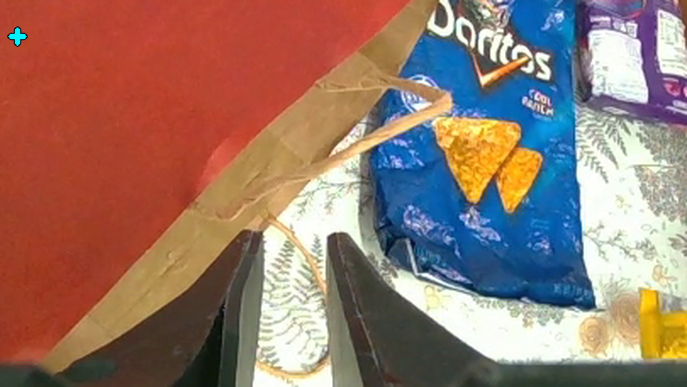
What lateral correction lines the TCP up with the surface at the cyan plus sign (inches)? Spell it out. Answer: Four inches to the left
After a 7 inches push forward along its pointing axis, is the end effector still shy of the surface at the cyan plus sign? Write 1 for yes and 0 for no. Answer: 0
